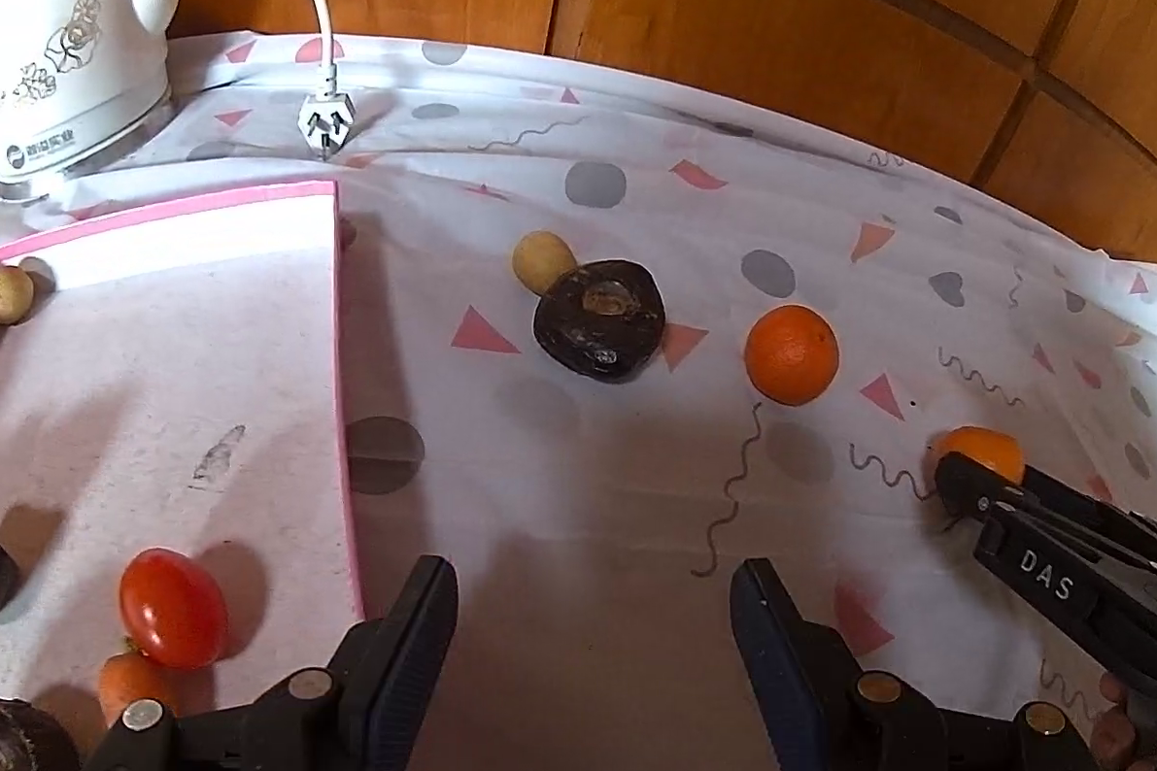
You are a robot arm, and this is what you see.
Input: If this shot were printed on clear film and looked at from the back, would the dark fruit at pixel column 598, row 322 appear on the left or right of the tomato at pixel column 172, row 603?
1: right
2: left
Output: 2: left
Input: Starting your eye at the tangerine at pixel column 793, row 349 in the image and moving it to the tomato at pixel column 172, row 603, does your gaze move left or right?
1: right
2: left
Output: 2: left
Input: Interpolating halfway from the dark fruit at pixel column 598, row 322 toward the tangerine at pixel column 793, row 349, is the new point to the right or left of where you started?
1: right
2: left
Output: 1: right
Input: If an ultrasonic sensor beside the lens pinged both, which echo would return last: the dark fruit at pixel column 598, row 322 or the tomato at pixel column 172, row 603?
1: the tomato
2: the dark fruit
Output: 2: the dark fruit
